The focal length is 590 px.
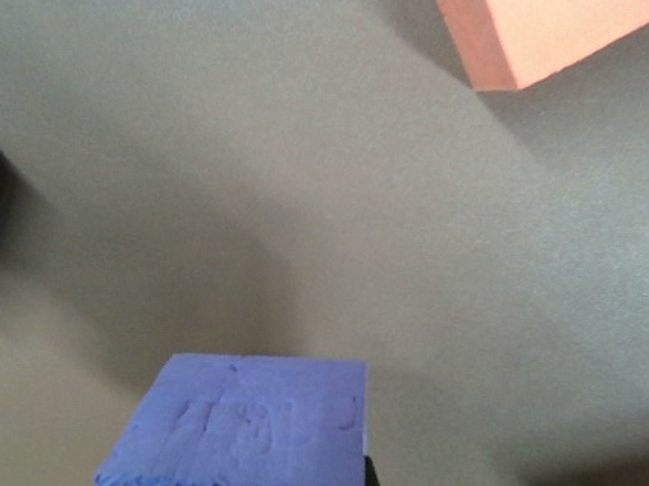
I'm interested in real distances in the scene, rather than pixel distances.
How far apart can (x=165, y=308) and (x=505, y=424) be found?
13.7cm

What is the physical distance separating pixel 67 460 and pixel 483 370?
177mm

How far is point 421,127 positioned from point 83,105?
118 mm

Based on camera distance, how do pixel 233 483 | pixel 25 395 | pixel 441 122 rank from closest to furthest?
pixel 233 483 < pixel 441 122 < pixel 25 395

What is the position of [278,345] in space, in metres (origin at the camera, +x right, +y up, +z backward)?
(-0.018, -0.039, -0.223)

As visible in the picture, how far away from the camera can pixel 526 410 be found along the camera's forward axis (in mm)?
224

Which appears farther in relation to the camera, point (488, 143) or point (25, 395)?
point (25, 395)

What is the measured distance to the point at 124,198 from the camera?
213 millimetres

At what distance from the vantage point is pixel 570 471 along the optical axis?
229mm

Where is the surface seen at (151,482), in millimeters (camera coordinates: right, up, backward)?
(-37, -51, -121)

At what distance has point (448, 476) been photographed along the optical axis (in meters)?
0.233

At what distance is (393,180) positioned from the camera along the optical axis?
0.207 meters

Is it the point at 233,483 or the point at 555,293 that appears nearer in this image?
the point at 233,483

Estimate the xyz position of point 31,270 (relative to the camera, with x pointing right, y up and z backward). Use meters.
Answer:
(-0.114, -0.011, -0.222)

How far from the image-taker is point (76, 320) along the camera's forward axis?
22.6 cm

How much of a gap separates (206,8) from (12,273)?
12.4 centimetres

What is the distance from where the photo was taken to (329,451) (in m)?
0.131

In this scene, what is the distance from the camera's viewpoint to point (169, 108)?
0.205 m

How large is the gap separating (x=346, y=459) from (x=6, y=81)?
6.93 inches

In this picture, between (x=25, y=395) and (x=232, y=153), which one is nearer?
(x=232, y=153)

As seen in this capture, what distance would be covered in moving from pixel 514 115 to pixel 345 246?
0.070 m

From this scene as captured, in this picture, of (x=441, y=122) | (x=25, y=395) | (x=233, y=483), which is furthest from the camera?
(x=25, y=395)

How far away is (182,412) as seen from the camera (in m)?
0.147
